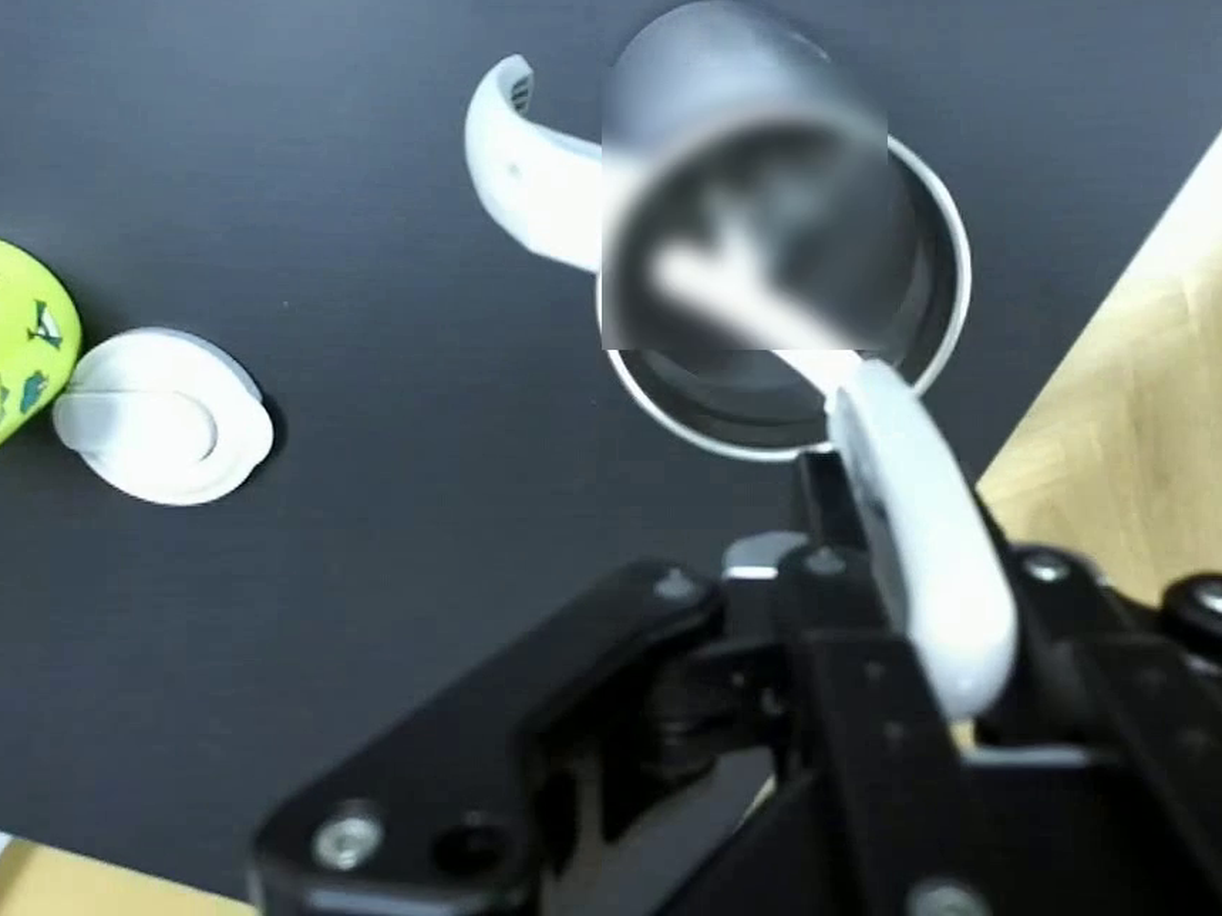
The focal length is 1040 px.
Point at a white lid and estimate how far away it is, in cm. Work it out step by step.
Pixel: (158, 408)
Edges: (91, 350), (240, 484)
Size in pixels = √((240 − 91)² + (484 − 350)²) = 200 px
Physical size ≈ 8.7 cm
Distance = focal length × physical size / size in pixels = 1040 × 8.7 / 200 = 45.2 cm
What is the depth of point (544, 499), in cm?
51.8
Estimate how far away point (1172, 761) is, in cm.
8.7
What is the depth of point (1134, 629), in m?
0.114
